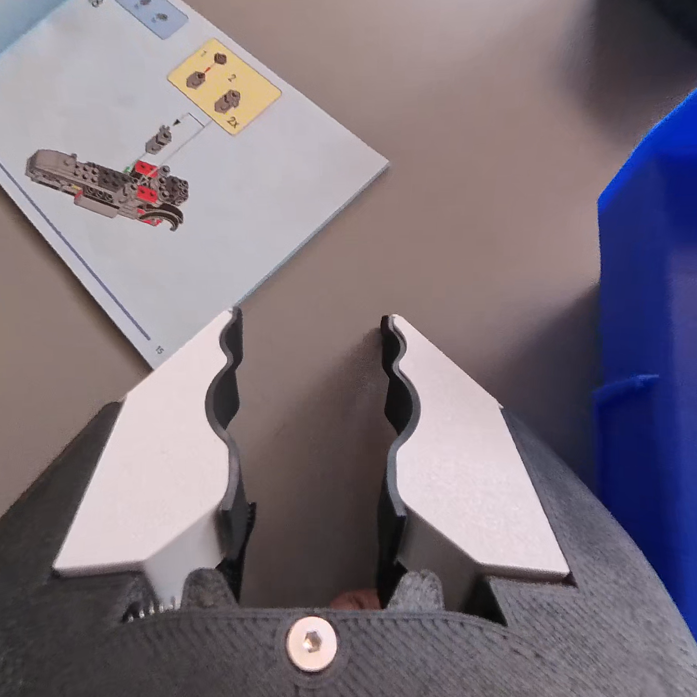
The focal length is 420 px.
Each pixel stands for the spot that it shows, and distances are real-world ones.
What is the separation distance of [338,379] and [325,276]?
0.041 meters

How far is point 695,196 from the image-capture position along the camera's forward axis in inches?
4.32

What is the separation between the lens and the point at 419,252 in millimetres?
165

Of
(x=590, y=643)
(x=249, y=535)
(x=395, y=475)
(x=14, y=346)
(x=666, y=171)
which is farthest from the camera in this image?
(x=14, y=346)

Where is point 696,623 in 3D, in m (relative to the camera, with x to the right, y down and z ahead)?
(0.065, 0.052, 0.084)

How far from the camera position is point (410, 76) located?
0.187 m

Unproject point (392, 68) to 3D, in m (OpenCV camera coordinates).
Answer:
(0.017, -0.123, 0.189)

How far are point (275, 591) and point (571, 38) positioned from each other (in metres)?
0.246

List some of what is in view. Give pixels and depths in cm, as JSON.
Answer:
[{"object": "blue bin", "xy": [656, 344], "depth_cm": 10.3}]

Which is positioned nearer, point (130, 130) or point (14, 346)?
point (14, 346)

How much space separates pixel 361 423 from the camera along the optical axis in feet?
0.485

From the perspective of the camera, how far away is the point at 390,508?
74 millimetres

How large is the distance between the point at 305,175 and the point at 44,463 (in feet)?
0.505

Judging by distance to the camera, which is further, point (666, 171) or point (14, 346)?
point (14, 346)

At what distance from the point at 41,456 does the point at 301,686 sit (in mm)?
153

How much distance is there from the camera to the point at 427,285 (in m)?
0.161

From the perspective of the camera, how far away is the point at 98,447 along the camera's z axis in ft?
0.252

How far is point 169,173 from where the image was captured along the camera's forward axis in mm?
179
